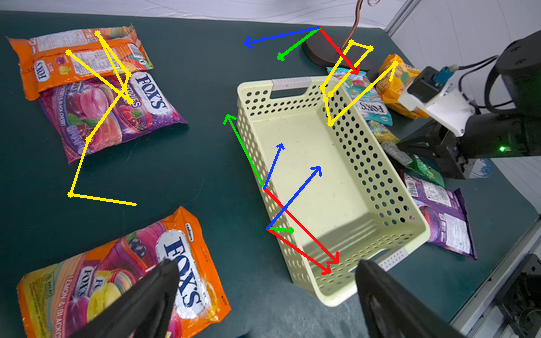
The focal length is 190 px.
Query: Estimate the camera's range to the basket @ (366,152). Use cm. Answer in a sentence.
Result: The basket @ (366,152) is at a depth of 35.1 centimetres.
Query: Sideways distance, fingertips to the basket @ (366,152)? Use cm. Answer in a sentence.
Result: The arm's lateral step to align the jaws with the basket @ (366,152) is 18.2 centimetres right.
